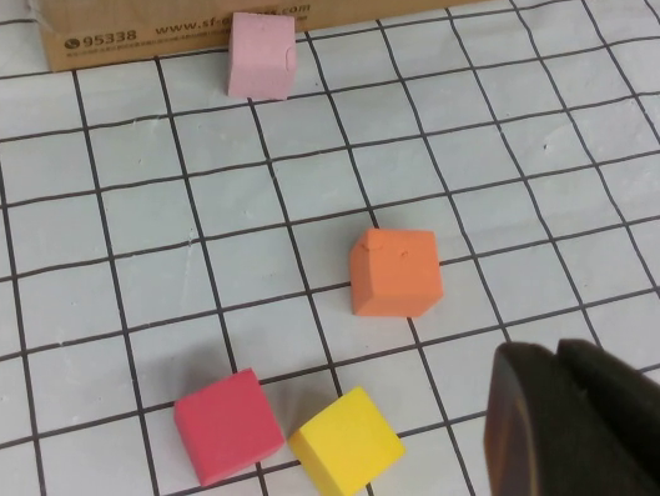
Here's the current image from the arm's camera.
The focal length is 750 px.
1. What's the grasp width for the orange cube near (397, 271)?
roughly 4.8 cm
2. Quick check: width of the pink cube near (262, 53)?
roughly 3.8 cm
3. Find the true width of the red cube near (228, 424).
roughly 4.1 cm
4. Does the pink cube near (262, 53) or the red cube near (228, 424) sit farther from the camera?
the pink cube
